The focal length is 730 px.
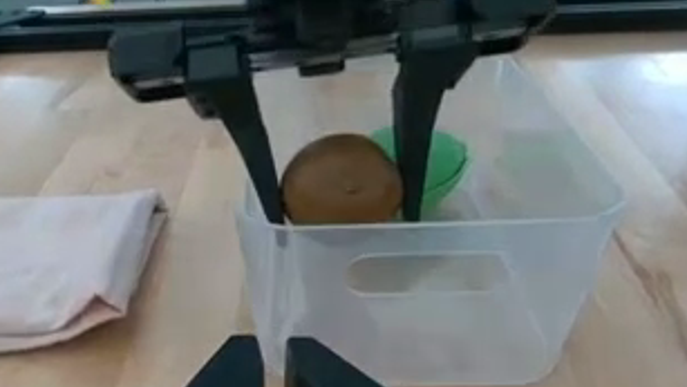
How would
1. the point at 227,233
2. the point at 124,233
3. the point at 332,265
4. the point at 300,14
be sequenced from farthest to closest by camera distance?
the point at 227,233, the point at 124,233, the point at 300,14, the point at 332,265

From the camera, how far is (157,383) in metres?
0.29

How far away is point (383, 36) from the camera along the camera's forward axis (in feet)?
1.05

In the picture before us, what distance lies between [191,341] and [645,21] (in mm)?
540

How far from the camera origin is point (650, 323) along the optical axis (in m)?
0.34

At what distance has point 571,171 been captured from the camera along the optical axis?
0.32 meters

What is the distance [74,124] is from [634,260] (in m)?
0.38

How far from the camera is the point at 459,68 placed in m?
0.31

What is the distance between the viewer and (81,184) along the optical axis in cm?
44.4

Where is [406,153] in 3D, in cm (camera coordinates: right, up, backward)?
(2.4, 1.6, -31.3)

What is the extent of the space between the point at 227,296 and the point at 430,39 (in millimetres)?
148

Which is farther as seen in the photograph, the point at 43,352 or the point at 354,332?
the point at 43,352

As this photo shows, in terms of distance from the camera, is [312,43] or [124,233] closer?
[312,43]

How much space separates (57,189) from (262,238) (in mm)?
238

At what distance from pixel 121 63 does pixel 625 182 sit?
299 mm

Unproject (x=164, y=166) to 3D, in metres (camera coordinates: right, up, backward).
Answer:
(-0.118, 0.018, -0.468)

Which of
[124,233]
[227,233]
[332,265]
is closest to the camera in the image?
[332,265]

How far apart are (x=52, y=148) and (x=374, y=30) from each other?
11.13 inches

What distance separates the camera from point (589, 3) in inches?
28.16

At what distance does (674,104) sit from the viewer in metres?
0.55

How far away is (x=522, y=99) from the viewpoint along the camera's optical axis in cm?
38.4

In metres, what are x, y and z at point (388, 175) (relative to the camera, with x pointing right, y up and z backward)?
(0.017, 0.007, -0.310)

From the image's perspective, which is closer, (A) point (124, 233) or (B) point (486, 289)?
(B) point (486, 289)
